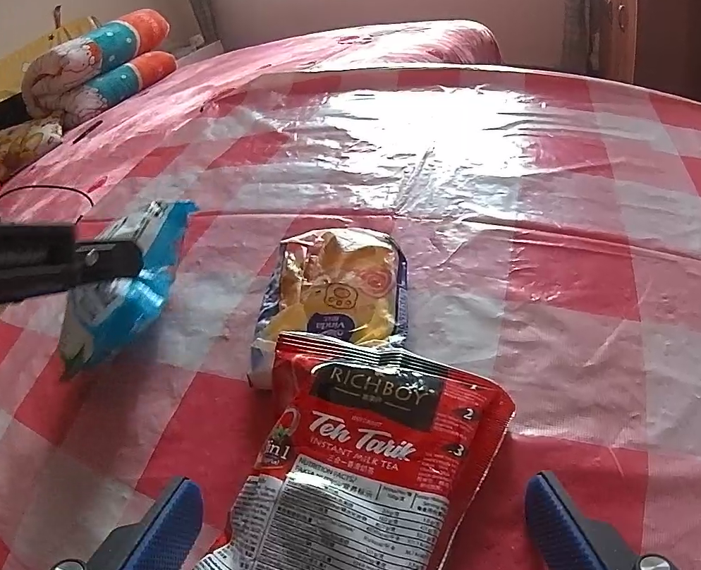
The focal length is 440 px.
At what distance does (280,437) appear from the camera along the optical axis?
0.110m

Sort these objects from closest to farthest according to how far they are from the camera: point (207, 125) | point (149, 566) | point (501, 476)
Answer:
point (149, 566)
point (501, 476)
point (207, 125)

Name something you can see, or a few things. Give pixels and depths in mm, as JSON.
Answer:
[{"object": "red Teh Tarik pouch", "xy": [343, 523], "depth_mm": 92}, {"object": "yellow snack bag", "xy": [336, 290], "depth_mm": 166}]

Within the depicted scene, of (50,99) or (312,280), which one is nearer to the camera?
(312,280)

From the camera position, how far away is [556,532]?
81mm

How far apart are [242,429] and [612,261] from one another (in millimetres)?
168

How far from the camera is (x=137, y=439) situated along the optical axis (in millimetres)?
151

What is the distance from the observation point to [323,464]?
0.346 ft

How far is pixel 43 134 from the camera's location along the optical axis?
1.375 meters

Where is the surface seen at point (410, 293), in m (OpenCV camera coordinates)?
(0.024, 0.003, 0.176)

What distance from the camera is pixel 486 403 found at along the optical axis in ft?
0.381

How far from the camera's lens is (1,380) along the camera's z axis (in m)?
0.203

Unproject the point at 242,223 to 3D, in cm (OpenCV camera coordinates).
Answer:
(-6.2, -3.7, 24.7)

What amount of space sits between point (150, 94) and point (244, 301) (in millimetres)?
1613

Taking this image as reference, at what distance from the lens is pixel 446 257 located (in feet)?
0.616

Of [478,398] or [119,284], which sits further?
[119,284]

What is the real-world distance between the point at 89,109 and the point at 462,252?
1.949 m

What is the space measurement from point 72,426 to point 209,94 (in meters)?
1.052
